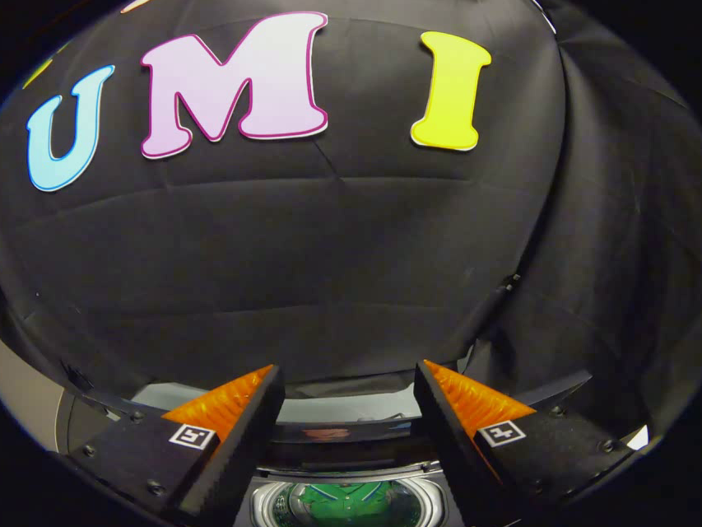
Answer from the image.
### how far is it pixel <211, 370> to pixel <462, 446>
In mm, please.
856

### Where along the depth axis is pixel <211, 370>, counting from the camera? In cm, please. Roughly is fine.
70

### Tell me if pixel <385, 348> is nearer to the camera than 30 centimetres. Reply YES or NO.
NO

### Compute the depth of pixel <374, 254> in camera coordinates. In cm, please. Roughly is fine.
55

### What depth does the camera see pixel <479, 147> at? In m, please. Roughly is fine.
0.44

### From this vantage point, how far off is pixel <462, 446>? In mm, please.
65

